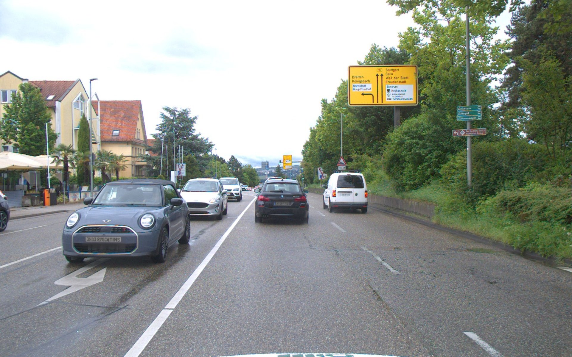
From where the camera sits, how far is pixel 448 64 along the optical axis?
75.1 ft

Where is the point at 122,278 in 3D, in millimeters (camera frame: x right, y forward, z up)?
(-2506, 7175, -1459)

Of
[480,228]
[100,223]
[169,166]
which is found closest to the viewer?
[100,223]

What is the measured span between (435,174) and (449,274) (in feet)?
45.3

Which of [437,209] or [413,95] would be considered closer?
[437,209]

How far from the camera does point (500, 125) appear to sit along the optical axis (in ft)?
67.2

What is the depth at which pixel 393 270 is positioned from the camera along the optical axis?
7925 millimetres

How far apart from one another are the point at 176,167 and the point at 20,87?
68.3ft

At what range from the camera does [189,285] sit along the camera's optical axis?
6666 millimetres

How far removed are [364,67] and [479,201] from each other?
1232 centimetres

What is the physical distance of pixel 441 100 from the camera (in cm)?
2018

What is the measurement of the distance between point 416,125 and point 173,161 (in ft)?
206

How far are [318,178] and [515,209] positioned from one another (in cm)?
5924

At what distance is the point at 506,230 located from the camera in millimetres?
11530

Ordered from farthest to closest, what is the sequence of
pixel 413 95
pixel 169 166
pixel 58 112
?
pixel 169 166
pixel 58 112
pixel 413 95

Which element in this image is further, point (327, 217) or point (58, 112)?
point (58, 112)

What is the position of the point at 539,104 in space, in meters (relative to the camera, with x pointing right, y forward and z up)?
(8.02, 15.53, 2.18)

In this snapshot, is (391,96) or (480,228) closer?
(480,228)

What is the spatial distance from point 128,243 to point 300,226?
744 centimetres

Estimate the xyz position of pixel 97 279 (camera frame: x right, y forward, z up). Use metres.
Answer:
(-2.80, 6.99, -1.44)

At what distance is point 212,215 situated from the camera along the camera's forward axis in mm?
18662

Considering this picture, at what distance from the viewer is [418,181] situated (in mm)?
22301

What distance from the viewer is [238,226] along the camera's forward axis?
575 inches
